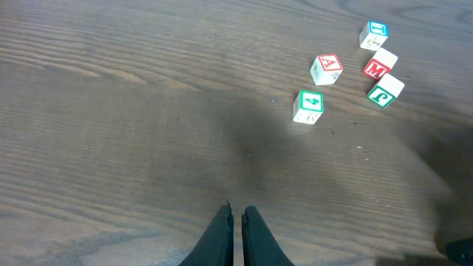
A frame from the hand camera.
Q1. Would a 0.73in gap between the fingers be wide enough for the small alphabet block at (307, 107)? (yes/no)
A1. no

Q2. Taking the small alphabet block at (307, 107) as the fixed target, in which direction, right or left, must the cream cube at (383, 94) travel within the frame?
A2. left

